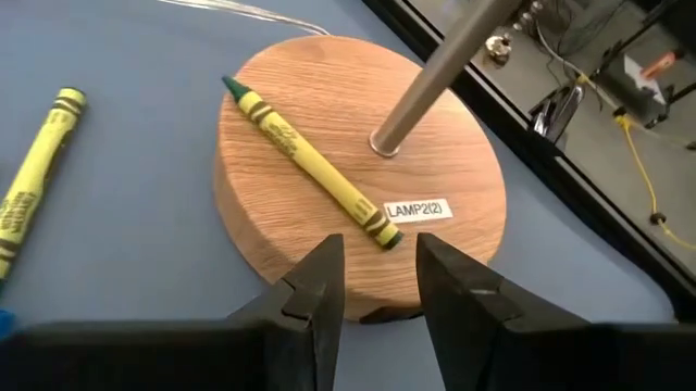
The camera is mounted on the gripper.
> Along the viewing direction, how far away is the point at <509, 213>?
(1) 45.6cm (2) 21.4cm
2
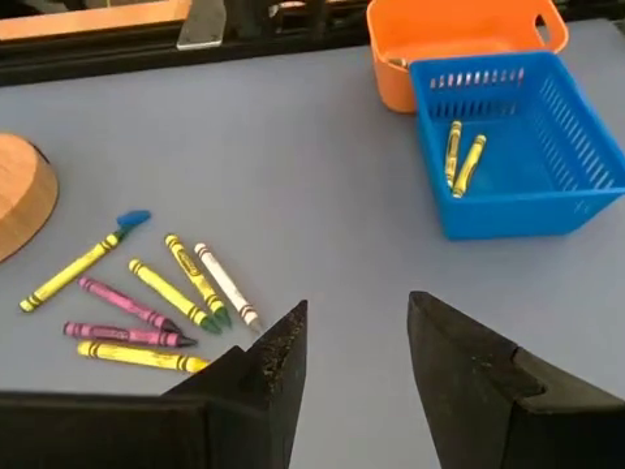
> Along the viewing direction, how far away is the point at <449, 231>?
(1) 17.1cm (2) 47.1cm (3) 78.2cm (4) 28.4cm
4
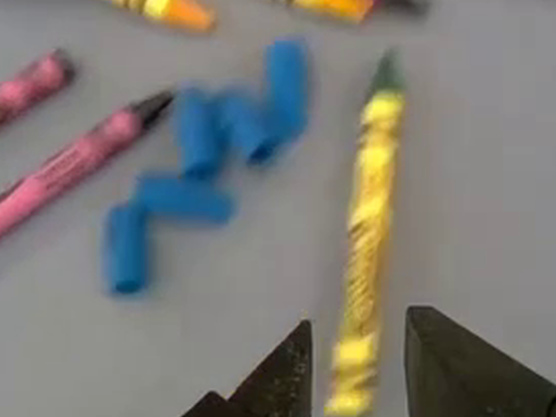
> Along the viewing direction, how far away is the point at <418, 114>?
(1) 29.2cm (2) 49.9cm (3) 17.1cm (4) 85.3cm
3
